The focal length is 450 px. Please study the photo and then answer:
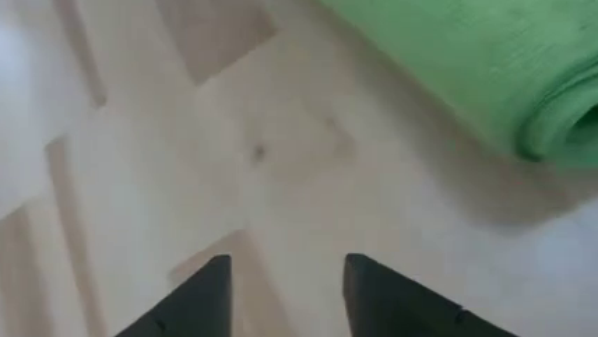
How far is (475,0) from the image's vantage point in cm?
13.5

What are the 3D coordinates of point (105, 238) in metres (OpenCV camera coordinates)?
(-0.087, 0.031, 0.195)

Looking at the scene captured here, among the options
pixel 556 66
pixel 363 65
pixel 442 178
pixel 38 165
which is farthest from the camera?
pixel 38 165

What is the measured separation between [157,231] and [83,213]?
0.044 m

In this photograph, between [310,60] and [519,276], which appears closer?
[519,276]

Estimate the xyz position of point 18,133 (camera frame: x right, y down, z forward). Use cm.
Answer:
(-15.8, -2.0, 24.0)

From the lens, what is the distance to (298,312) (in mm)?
160

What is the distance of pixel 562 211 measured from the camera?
151mm

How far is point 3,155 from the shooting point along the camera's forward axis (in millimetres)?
237

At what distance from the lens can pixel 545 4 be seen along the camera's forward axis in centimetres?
12.8

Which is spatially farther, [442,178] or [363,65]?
[363,65]

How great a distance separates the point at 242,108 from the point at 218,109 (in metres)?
0.012

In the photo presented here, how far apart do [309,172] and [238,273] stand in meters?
0.047

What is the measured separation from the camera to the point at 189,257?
17.9 cm

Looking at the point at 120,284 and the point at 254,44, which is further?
the point at 254,44

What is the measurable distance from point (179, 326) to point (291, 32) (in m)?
0.166

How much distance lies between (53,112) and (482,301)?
224 mm

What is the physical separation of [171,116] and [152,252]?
65 millimetres

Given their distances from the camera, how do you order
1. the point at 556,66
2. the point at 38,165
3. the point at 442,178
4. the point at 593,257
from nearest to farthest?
the point at 556,66
the point at 593,257
the point at 442,178
the point at 38,165

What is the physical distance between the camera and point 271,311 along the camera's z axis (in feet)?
0.533

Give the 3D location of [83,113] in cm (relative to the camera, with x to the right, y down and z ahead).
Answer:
(-11.4, -2.9, 23.0)

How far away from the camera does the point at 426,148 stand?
0.560ft

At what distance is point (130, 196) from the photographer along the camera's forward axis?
7.86 inches
